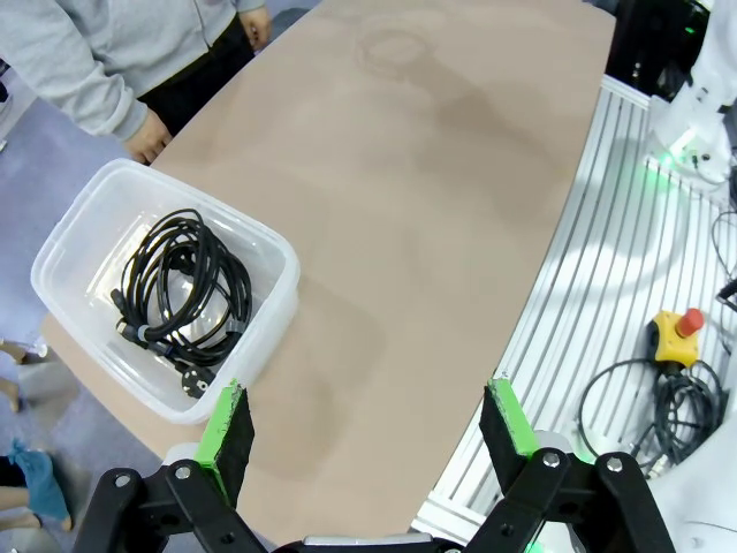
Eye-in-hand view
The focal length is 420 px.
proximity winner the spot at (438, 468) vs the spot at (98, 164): The spot at (438, 468).
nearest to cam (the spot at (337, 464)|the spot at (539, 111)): The spot at (337, 464).
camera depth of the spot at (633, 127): 76 cm.
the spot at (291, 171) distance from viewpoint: 57 cm.
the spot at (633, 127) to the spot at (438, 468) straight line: 84 cm.
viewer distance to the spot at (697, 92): 58 cm.
